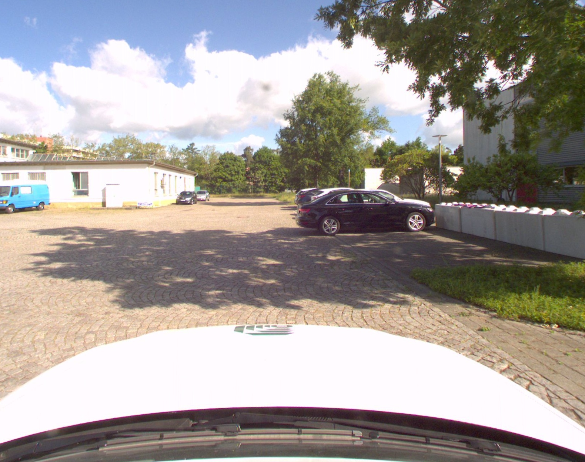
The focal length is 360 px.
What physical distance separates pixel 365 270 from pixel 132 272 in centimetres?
460

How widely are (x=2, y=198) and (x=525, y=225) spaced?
3000 cm

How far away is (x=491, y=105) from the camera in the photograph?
7.20 metres

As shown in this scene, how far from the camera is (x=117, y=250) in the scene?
10.4 meters

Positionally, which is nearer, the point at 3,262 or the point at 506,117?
the point at 506,117

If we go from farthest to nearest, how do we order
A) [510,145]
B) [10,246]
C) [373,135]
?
[373,135]
[10,246]
[510,145]

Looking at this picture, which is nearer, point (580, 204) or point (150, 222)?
point (580, 204)

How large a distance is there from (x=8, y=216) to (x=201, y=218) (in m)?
14.7

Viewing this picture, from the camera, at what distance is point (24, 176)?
29.5 meters

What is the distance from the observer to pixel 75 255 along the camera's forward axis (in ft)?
31.3

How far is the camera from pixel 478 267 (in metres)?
6.50

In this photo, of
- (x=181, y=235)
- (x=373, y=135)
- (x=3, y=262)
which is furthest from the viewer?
(x=373, y=135)

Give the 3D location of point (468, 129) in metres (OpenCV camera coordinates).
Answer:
(14.27, -8.35, 30.26)

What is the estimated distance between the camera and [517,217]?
927 cm

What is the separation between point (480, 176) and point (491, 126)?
1334 centimetres

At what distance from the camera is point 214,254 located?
9112 mm

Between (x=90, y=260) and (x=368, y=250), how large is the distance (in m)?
7.04

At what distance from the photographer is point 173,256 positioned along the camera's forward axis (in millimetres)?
8917

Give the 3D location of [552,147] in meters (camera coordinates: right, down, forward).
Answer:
(4.08, -1.34, 6.00)

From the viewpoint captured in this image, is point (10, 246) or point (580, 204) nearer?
point (580, 204)

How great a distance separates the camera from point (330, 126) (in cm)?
3080

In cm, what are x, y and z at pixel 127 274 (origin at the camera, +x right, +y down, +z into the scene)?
(-337, 86, 711)

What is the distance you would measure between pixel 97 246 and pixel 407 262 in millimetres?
9602
